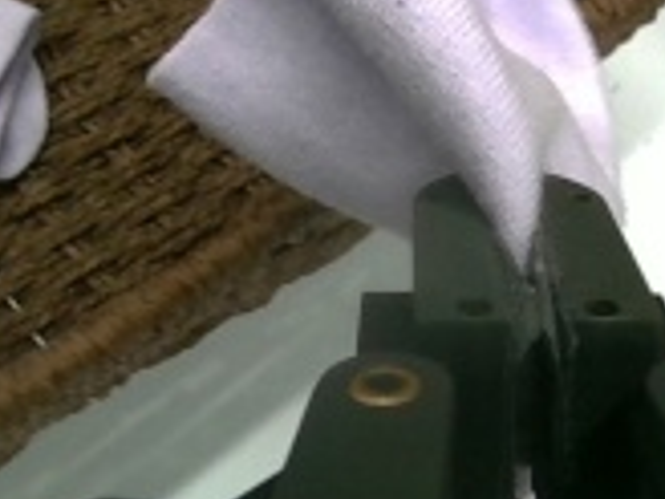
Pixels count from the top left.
How much further from the lens than the spot at pixel (456, 123) is the spot at pixel (330, 354) in centimeters?
Answer: 16.2 centimetres
What distance is the pale lavender sock @ (391, 10) from the camera at in centimeters?
Answer: 9.3 centimetres
Has the spot at pixel (508, 200) got more than 5 centimetres of space between it and the camera? Write 1 for yes and 0 for no.
Answer: 1
Quick one: depth of the spot at pixel (358, 168) in centimeters?
Answer: 12.8 centimetres
How far is the spot at pixel (521, 22) located from the pale lavender sock @ (391, 10) in centimeters?
Answer: 4.5 centimetres
what depth is the spot at pixel (208, 62) at
I need it in centimeters.
Answer: 12.5 centimetres
At what distance from the camera does the spot at pixel (188, 70) appear in centimeters?
Answer: 12.7 centimetres
